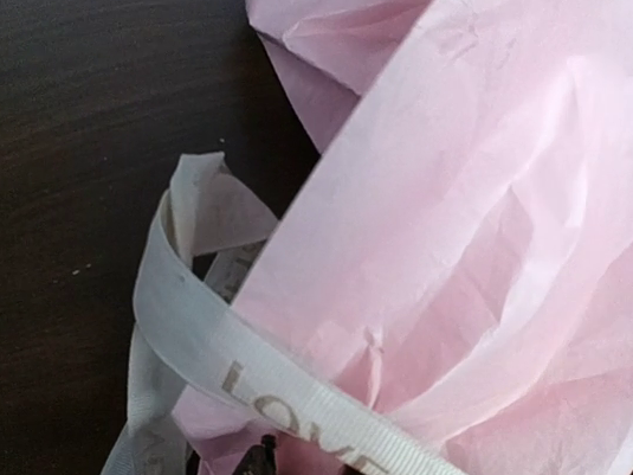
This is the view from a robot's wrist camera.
Input: How far from the camera would you say the point at x=188, y=88 is? Use millimeters. A rough figure will do.
Output: Roughly 179 millimeters
Input: Looking at this photo, what's the depth of the point at x=111, y=379? Use millimeters. A rough figure will do.
Output: Roughly 111 millimeters
Input: how far away is the point at x=32, y=130 from the camera in this shot
Use millimeters. A rough figure will do.
Output: Roughly 145 millimeters
